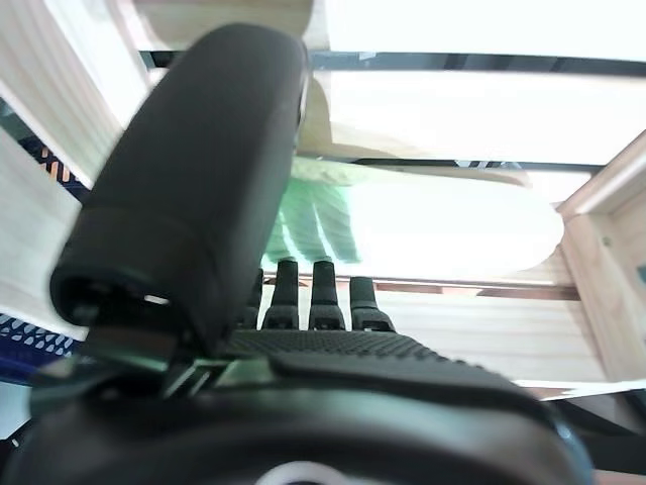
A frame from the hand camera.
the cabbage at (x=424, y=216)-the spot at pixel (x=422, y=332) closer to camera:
cabbage at (x=424, y=216)
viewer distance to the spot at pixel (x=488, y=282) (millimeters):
257
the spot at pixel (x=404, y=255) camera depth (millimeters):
200
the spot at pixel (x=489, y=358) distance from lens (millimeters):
232
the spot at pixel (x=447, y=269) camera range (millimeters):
208
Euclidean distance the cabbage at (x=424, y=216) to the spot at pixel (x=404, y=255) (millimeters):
28
